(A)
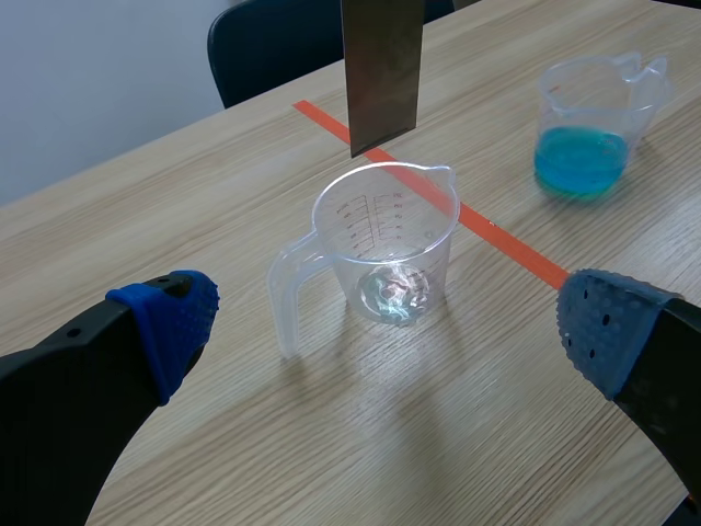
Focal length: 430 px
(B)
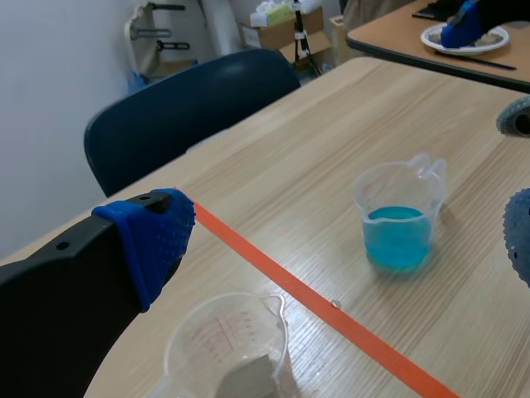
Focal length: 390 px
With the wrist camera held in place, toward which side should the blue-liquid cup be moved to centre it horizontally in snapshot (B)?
left
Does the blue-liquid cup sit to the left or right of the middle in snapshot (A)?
right
